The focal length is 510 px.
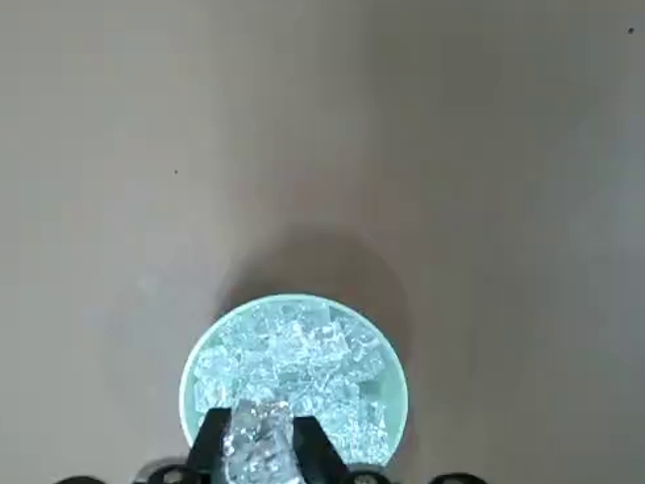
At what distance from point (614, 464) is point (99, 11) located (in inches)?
18.33

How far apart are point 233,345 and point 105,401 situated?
0.383ft

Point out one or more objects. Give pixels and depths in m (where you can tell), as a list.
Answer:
- dish (295, 376): 0.308 m
- clear ice cube (259, 468)

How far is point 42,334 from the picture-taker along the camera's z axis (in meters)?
0.334

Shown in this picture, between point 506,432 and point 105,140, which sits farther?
point 506,432

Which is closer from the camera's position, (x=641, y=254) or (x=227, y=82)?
(x=227, y=82)

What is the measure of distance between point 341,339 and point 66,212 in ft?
0.645

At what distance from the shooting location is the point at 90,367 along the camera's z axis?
339 millimetres

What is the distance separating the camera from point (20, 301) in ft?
1.085

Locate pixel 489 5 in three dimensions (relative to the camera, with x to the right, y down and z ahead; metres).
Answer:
(0.102, -0.146, 0.329)

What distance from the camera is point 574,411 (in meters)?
0.363

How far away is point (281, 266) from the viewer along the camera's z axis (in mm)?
339

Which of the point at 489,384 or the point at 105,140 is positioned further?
the point at 489,384

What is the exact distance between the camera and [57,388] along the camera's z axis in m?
0.339

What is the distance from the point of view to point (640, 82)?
34.0 centimetres

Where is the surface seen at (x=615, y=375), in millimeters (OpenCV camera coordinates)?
(205, 94, 361)

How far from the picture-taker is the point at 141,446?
0.347m

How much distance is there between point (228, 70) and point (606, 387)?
1.100 feet
